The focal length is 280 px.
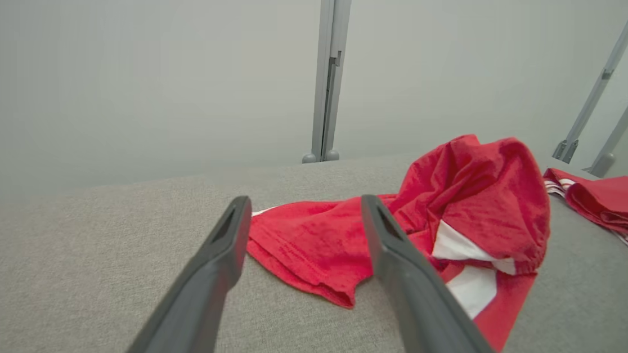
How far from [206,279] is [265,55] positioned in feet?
2.004

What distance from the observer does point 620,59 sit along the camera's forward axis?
851 millimetres

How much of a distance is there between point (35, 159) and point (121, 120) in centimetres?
19.9

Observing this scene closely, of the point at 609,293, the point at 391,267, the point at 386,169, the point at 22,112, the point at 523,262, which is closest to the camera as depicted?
the point at 391,267

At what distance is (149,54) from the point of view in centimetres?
53.5

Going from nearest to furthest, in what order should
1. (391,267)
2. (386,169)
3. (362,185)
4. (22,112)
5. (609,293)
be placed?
(391,267), (609,293), (362,185), (386,169), (22,112)

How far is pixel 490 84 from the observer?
2.661ft

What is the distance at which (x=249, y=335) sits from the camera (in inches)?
8.10

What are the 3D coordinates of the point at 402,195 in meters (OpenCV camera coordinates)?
(0.087, 0.018, 0.276)

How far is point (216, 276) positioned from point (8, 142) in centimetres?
75.7

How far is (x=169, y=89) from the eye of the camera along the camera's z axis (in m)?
0.580

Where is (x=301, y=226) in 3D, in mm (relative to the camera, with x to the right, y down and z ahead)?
(-11, 46, 262)

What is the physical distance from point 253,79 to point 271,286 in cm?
50.1

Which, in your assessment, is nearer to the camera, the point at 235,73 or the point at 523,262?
the point at 523,262

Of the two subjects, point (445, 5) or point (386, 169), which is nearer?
point (386, 169)

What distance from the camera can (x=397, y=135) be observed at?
82.9 centimetres

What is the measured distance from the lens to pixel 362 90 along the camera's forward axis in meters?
0.723

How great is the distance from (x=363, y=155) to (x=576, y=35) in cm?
75.0

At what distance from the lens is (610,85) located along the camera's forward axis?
88.7cm

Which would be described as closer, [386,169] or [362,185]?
[362,185]

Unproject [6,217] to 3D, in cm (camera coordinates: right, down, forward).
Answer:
(-35.8, 4.8, 30.7)

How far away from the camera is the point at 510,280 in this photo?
23.5 cm

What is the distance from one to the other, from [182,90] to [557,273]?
0.672 m
